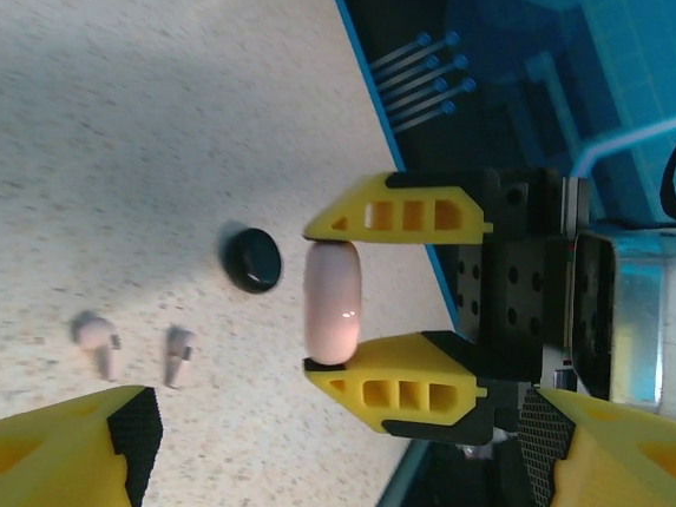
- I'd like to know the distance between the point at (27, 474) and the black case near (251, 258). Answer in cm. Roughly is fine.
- ~26 centimeters.
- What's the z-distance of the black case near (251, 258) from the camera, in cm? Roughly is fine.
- ~32 centimeters.
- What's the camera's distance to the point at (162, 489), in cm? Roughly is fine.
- ~24 centimeters.
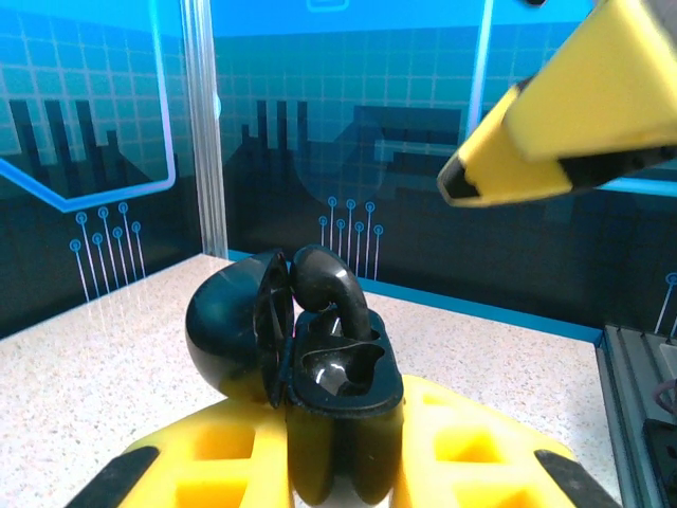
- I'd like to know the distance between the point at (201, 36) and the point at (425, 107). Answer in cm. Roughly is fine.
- ~43 centimeters.
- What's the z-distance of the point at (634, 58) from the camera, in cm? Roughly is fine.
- ~9 centimeters.
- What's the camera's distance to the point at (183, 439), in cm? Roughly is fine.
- ~6 centimeters.
